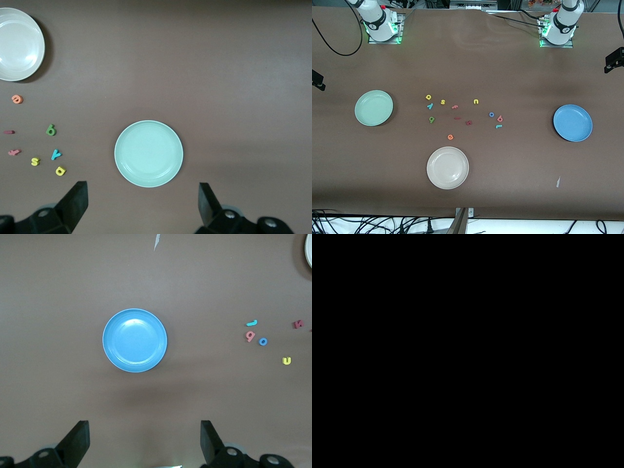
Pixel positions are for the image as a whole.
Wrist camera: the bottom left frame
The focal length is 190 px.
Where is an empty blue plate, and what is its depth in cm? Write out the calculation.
Pixel: (134, 340)
Endpoints: (102, 340), (167, 340)
Apparent size = 167 - 102 = 65 px
Real size ≈ 19.8 cm
Depth = focal length · real size / apparent size = 190 · 19.8 / 65 = 57.9 cm
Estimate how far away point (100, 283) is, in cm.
57.1
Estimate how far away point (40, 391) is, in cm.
62.4
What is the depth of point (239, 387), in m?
0.64
